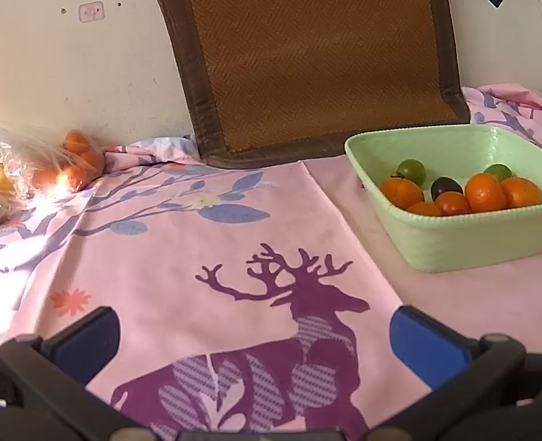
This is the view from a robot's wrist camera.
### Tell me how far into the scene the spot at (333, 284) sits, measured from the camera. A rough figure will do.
280 millimetres.

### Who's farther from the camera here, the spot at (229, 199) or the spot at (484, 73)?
The spot at (484, 73).

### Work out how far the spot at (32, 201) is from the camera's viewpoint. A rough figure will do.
436 millimetres.

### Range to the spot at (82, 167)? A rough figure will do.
493 millimetres.

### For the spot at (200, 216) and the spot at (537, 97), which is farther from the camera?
The spot at (537, 97).

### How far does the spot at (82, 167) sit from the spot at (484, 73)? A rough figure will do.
593 millimetres.

